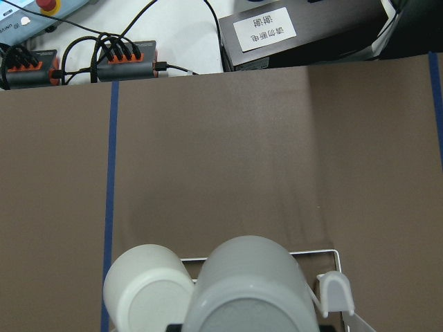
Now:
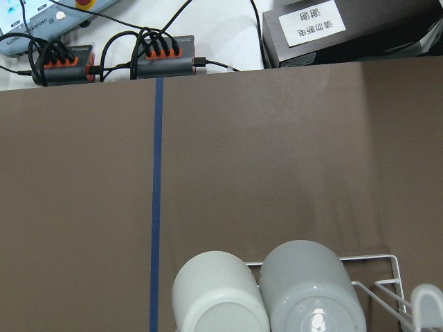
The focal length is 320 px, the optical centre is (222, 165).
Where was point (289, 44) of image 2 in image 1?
[243, 49]
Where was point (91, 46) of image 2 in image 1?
[55, 51]
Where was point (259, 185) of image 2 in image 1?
[209, 184]
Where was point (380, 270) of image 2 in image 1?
[323, 264]
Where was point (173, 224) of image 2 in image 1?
[126, 223]
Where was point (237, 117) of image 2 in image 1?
[189, 119]
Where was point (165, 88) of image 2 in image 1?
[121, 92]
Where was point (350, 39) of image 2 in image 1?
[300, 44]
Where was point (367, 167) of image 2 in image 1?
[311, 166]
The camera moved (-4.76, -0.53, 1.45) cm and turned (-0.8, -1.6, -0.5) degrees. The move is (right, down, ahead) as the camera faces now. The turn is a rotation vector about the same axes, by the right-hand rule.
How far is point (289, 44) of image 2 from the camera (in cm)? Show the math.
In image 1: (243, 49)
Lens distortion: small
Without the rotation = (243, 49) rotated by (0.8, 1.6, 0.5) degrees = (253, 44)
Disparity in x = 253 - 289 = -36 px
Pixels from centre = 253 - 222 = 31 px
Depth = (focal length * move right - pixels from centre * move ahead) / disparity = (320 * (-4.76) - 31 * 1.45) / (-36) = (-1523.2 - 44.95) / (-36) = -1568.15 / (-36) = 43.6 cm
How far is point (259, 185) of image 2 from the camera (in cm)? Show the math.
In image 1: (209, 184)
Lens distortion: small
Without the rotation = (209, 184) rotated by (0.8, 1.6, 0.5) degrees = (218, 179)
Disparity in x = 218 - 259 = -41 px
Pixels from centre = 218 - 222 = -4 px
Depth = (focal length * move right - pixels from centre * move ahead) / disparity = (320 * (-4.76) - (-4) * 1.45) / (-41) = (-1523.2 - (-5.8)) / (-41) = -1517.4 / (-41) = 37.0 cm
